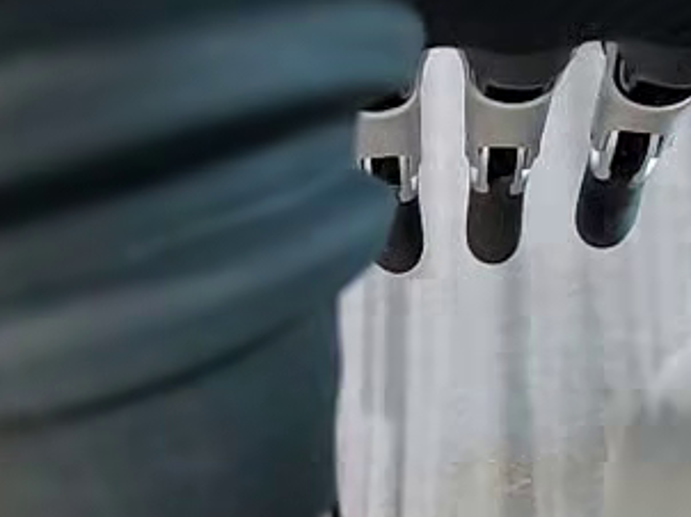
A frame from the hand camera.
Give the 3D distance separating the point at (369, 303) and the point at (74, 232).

The direct distance between the point at (369, 303) and the point at (74, 232) works out to 61.9 centimetres.

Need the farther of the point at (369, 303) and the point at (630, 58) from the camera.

As for the point at (369, 303) and the point at (630, 58), the farther away is the point at (369, 303).

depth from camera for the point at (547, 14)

The point at (547, 14) lies at roughly 9.0 centimetres from the camera.

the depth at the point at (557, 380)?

In camera coordinates, the point at (557, 380) has a depth of 56.9 centimetres.

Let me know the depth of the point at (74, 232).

Measured from the camera, the point at (74, 232) is 5.4 centimetres away.

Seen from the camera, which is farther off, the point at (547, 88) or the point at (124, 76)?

Of the point at (547, 88) and the point at (124, 76), the one with the larger depth is the point at (547, 88).

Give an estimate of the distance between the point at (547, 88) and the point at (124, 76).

The 3D distance between the point at (547, 88) and the point at (124, 76) comes to 11.4 centimetres.

